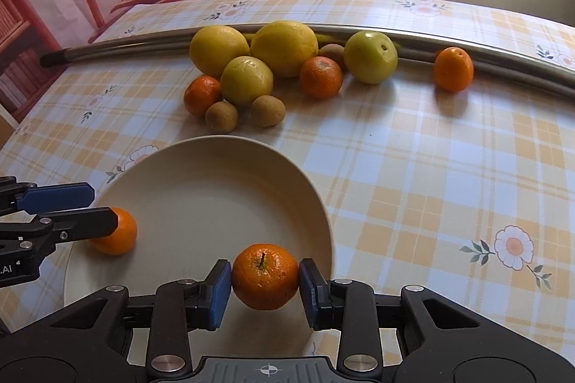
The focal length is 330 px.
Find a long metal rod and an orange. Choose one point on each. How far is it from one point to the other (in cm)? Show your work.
Long metal rod: at (495, 61), depth ≈ 22.2 cm
Orange: at (264, 272), depth ≈ 12.9 cm
Gap across the image ≈ 25.4 cm
Depth gap = 22.2 − 12.9 = 9.3 cm
Straight-line distance = √(gap across the image² + depth gap²) = √(25.4² + 9.3²) = 27.0 cm
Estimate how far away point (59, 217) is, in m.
0.162
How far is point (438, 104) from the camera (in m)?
0.238
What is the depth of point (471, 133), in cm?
21.5
